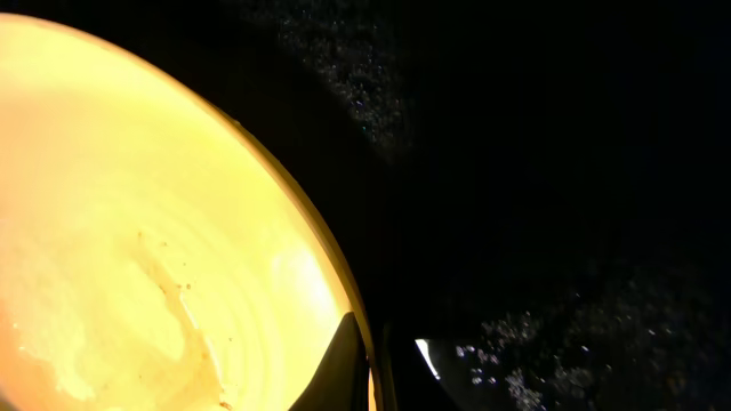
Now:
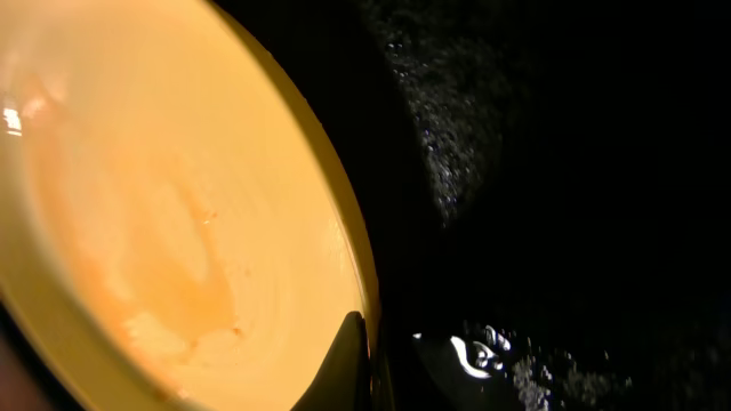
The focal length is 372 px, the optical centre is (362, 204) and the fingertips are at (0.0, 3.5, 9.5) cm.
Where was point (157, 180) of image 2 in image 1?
[118, 261]
